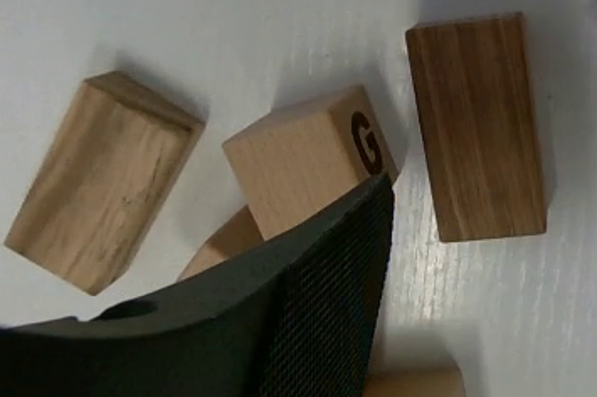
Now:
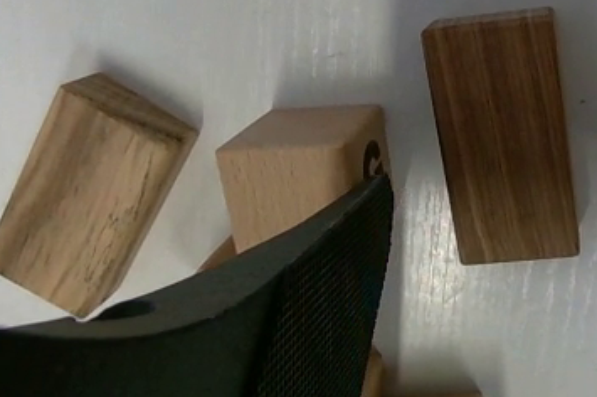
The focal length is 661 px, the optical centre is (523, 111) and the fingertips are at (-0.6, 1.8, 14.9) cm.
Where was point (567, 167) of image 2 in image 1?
[535, 154]
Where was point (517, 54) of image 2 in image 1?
[489, 52]
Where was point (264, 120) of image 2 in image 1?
[266, 117]
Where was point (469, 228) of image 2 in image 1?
[447, 209]
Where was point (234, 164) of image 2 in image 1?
[240, 146]
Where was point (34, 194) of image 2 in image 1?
[55, 179]
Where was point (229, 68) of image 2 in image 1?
[234, 67]
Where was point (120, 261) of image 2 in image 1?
[131, 240]
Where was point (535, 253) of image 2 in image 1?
[506, 231]
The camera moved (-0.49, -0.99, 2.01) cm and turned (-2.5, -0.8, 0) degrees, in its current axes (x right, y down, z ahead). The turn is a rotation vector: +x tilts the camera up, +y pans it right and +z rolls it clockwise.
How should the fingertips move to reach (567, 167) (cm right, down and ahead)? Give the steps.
In image 1: (535, 154)
Lens distortion: small
With the camera's turn undone = (535, 154) rotated by (2.5, 0.8, 0) degrees = (544, 125)
Shift in y = 125 - 167 = -42 px
Pixels from centre = 125 - 111 = 14 px
Depth = (focal length · move down - pixels from centre · move ahead) / shift = (661 · (-0.99) - 14 · 2.01) / (-42) = (-654.39 - 28.14) / (-42) = -682.53 / (-42) = 16.3 cm
Right of the camera = (x - centre x) · depth / focal length = (567 - 523) · 16.3 / 661 = 1.1 cm
Down from the camera = (y - centre y) · depth / focal length = (167 - 111) · 16.3 / 661 = 1.4 cm
Offset = (right, down, depth) - fingertips = (1.1, 1.4, 16.3) - (-0.6, 1.8, 14.9) = (1.7, -0.4, 1.4) cm
Between the fingers? maybe
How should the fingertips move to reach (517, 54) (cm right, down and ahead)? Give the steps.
In image 1: (489, 52)
Lens distortion: small
With the camera's turn undone = (489, 52) rotated by (2.5, 0.8, 0) degrees = (498, 23)
Shift in y = 23 - 54 = -31 px
Pixels from centre = 23 - 111 = -88 px
Depth = (focal length · move down - pixels from centre · move ahead) / shift = (661 · (-0.99) - (-88) · 2.01) / (-31) = (-654.39 - (-176.88)) / (-31) = -477.51 / (-31) = 15.4 cm
Right of the camera = (x - centre x) · depth / focal length = (517 - 523) · 15.4 / 661 = -0.1 cm
Down from the camera = (y - centre y) · depth / focal length = (54 - 111) · 15.4 / 661 = -1.3 cm
Offset = (right, down, depth) - fingertips = (-0.1, -1.3, 15.4) - (-0.6, 1.8, 14.9) = (0.5, -3.1, 0.5) cm
Between the fingers? no
